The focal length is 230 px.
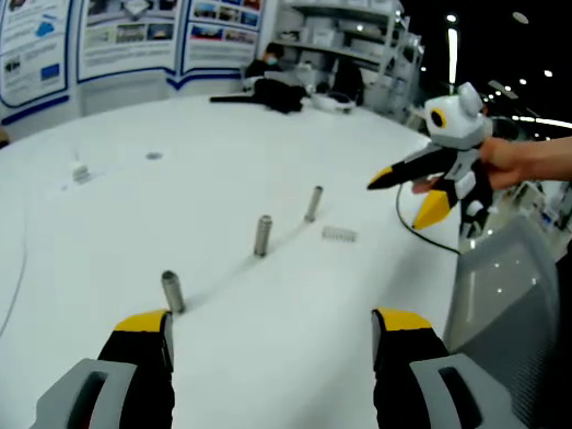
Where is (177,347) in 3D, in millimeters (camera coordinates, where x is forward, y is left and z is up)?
(170, 96, -123)

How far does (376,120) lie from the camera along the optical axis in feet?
4.228

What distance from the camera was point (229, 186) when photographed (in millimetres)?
391

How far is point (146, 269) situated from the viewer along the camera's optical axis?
0.224 metres

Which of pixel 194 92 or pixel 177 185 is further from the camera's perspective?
pixel 194 92

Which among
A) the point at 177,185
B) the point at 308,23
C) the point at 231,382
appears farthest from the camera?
the point at 308,23

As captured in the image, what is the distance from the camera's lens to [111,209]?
28.0 cm

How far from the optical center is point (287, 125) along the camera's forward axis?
0.757 metres

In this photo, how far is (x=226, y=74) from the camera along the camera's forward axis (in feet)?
7.073

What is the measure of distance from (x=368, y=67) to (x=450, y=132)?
127.17 inches

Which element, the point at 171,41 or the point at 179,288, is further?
the point at 171,41

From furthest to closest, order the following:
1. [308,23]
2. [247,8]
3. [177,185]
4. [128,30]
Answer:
[308,23]
[247,8]
[128,30]
[177,185]

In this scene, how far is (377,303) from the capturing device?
0.833 ft

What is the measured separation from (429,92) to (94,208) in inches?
234.82

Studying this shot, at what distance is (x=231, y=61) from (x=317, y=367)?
8.834ft

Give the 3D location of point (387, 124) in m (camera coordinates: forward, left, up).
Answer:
(1.288, -0.653, 0.559)

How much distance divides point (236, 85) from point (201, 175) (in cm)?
244.2

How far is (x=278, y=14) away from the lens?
2.082 meters

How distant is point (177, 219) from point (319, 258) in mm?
202

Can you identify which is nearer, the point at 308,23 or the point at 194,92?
the point at 194,92

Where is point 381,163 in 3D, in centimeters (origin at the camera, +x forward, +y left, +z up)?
(64.5, -28.8, 14.9)

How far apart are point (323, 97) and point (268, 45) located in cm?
177.5

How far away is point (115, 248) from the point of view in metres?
0.231
